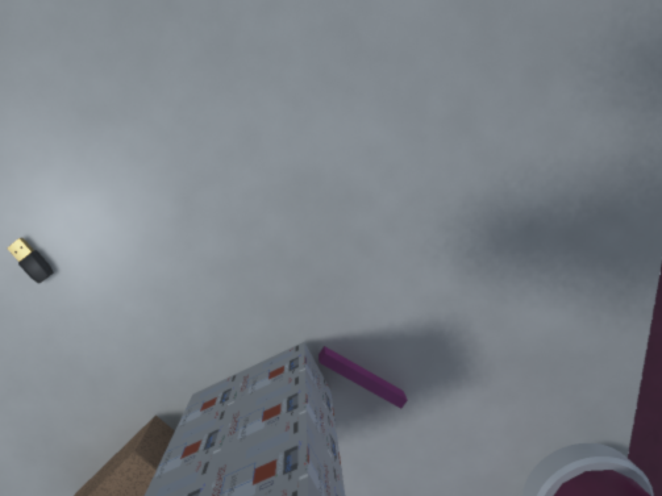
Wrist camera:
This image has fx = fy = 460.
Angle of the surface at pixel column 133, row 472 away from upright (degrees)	90
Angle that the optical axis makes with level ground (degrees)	80
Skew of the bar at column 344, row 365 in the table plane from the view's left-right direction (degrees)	32
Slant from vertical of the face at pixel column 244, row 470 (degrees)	0
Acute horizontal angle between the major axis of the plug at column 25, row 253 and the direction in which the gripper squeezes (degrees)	55
